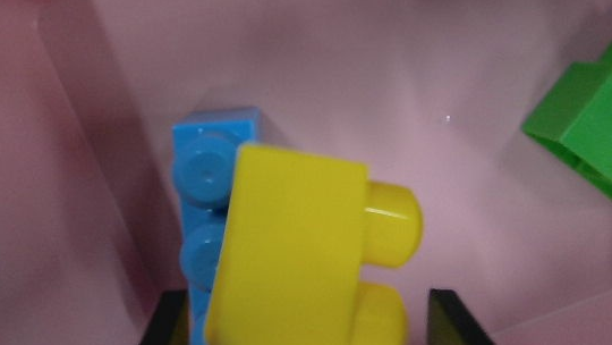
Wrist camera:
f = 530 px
What lateral offset do the fingertips have to make up to be aligned with the green block located at (x=581, y=120)? (Unit: centimeters) Round it. Use a full sentence.
The left-right offset of the green block located at (x=581, y=120) with respect to the end effector is 11 cm right.

Which direction, up or down in its own view, must the hand go to point right at the blue block located at (x=209, y=137)? Use a full sentence.
Pointing the TCP at the blue block located at (x=209, y=137) means moving it in the image up.

Tell me the along-axis distance from the gripper's tips to the green block located at (x=581, y=120). (Unit: centimeters) Round it. Use a full sentence.
The approach depth from the fingertips to the green block located at (x=581, y=120) is about 5 cm.

how far is the blue block located at (x=209, y=137) in front of gripper along the direction its pointing
(Unit: centimeters) Round it. Use a full sentence.
The forward offset of the blue block located at (x=209, y=137) from the gripper's fingertips along the gripper's pointing direction is 3 cm.

Relative to my fingertips, how far to the side is the blue block located at (x=209, y=137)? (Unit: centimeters) Round it. Use a full sentence.
For the fingers to line up with the blue block located at (x=209, y=137), the hand should shift 3 cm left.

